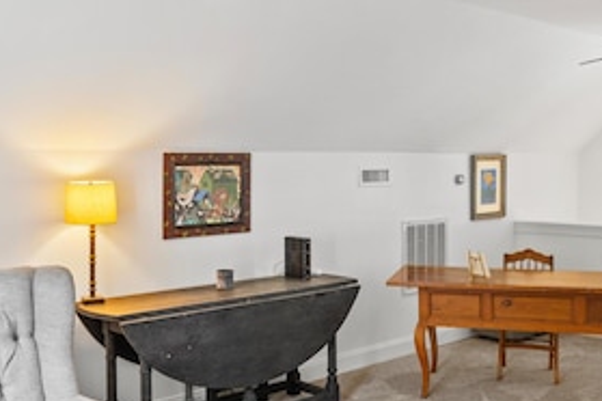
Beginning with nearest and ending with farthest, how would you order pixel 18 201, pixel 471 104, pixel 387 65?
1. pixel 18 201
2. pixel 387 65
3. pixel 471 104

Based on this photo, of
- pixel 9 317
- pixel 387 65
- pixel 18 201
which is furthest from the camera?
pixel 387 65

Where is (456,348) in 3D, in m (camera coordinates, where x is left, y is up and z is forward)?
(-1.13, -1.07, 5.81)

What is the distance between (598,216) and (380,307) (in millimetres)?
2888

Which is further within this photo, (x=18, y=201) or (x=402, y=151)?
(x=402, y=151)

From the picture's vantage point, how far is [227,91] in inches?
164

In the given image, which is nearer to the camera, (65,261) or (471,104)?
(65,261)

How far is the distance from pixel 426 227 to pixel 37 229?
2.97m

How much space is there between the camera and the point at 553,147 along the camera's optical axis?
23.0 ft

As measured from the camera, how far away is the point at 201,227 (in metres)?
4.46

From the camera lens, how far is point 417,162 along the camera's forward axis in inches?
228

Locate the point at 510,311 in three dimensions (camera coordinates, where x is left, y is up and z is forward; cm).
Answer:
(-115, -61, 438)

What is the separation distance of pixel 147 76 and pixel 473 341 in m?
3.42

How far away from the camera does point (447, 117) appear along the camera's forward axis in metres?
5.54

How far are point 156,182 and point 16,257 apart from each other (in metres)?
0.84

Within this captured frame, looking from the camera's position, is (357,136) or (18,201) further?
(357,136)

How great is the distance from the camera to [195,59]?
3.85 m

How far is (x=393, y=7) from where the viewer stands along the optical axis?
166 inches

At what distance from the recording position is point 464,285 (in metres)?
4.36

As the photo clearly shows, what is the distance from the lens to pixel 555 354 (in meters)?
4.87

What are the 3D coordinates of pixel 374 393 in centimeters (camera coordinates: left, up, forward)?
(-43, -113, 471)

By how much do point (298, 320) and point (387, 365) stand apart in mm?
1436

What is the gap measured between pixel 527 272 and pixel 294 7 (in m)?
2.15
